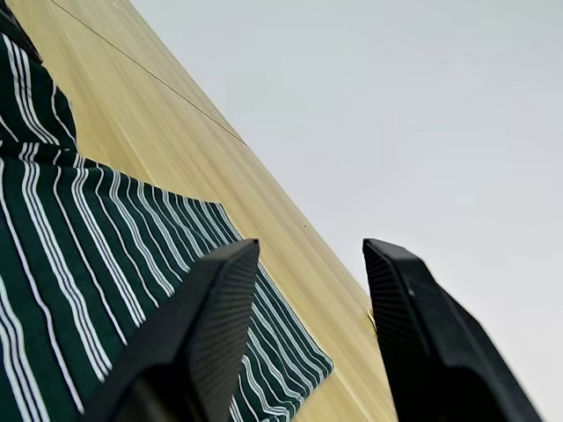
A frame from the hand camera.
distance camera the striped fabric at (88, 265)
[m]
Approx. 0.176 metres.

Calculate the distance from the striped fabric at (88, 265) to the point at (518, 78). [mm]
Approx. 795 millimetres.

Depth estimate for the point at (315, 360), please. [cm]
Approx. 34.2 centimetres.

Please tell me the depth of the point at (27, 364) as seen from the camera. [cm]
Approx. 12.4 centimetres.

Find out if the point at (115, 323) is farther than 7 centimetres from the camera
Yes.

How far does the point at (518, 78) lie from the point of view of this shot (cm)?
Approx. 54.9 centimetres.

